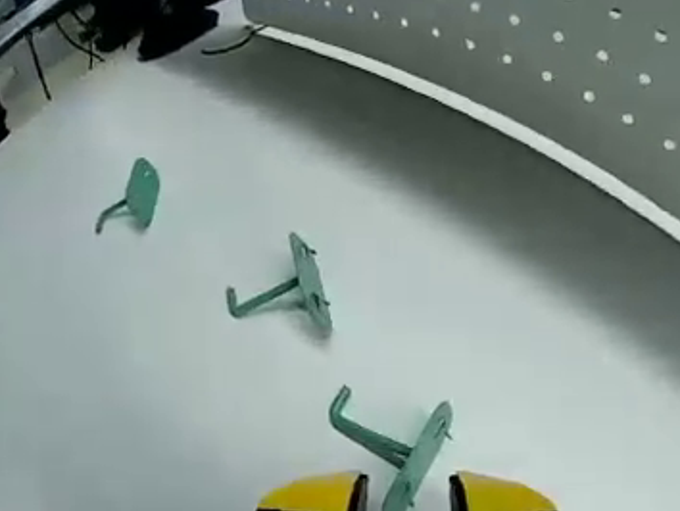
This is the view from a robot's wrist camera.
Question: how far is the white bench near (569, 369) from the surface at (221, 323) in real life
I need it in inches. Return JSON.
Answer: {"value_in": 5.9}

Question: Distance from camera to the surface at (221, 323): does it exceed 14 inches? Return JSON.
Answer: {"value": false}

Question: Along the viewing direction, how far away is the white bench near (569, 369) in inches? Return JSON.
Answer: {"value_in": 5.5}

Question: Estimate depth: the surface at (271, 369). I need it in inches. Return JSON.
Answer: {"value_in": 6.2}

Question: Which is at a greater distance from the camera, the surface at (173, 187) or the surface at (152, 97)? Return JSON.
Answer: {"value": "surface at (152, 97)"}

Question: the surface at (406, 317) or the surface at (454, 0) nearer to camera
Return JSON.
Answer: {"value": "surface at (406, 317)"}

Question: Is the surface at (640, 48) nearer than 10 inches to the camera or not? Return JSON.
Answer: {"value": true}

